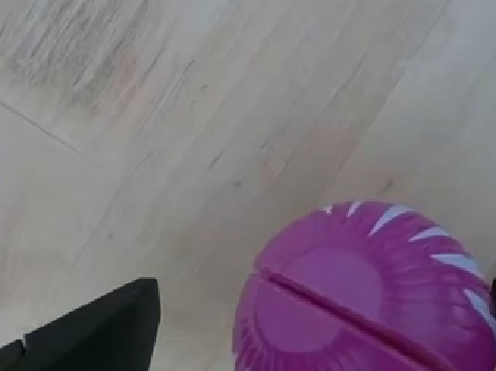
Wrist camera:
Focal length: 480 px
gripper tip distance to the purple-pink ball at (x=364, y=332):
2.1 cm
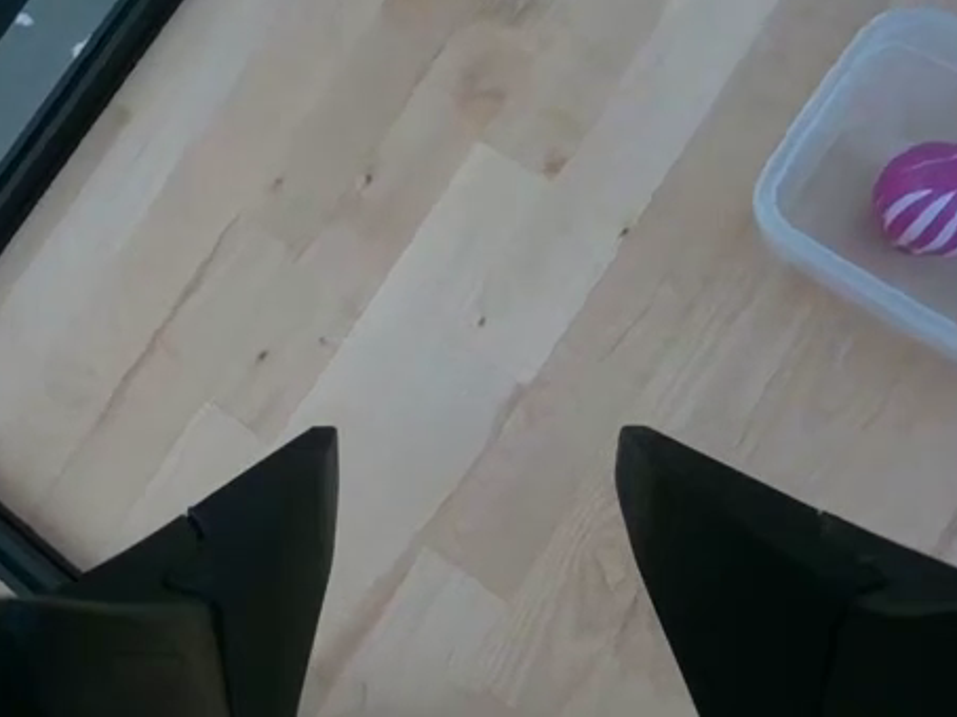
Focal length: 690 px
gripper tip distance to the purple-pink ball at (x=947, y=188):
27.7 cm
